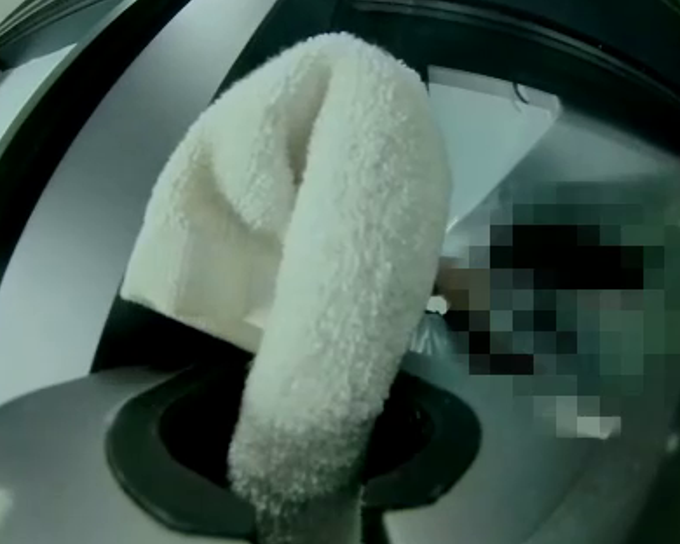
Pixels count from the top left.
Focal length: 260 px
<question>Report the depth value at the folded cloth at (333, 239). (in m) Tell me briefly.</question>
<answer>Around 0.068 m.</answer>
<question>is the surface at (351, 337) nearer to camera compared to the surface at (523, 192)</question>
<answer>Yes</answer>
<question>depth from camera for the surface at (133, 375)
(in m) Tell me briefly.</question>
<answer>0.066 m, roughly.</answer>
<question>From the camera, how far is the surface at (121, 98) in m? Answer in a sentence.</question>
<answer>That's 0.066 m.</answer>
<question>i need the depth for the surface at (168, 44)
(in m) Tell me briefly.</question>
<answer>Looks like 0.073 m.</answer>
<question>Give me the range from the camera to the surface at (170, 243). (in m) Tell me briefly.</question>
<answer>Looks like 0.070 m.</answer>
